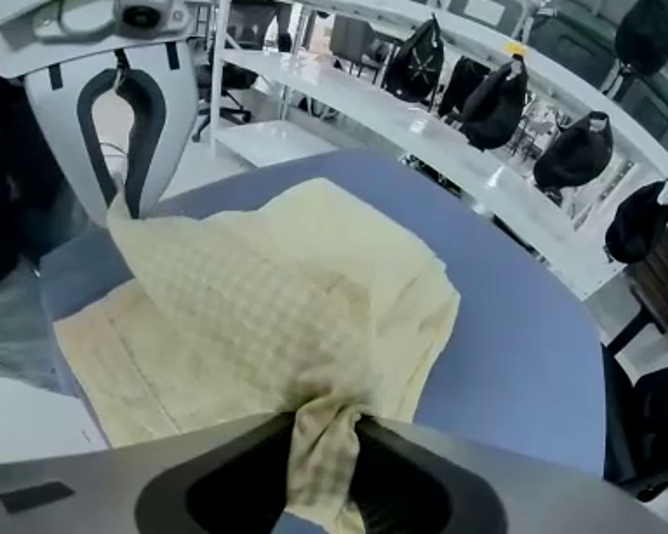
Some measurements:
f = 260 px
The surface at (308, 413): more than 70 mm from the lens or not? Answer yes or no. yes
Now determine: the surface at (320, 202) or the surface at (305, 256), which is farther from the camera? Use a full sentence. Comparing the surface at (320, 202) with the surface at (305, 256), the object at greater depth is the surface at (320, 202).
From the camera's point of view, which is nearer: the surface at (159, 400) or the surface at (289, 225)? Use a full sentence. Checking the surface at (159, 400) against the surface at (289, 225), the one with less depth is the surface at (159, 400).
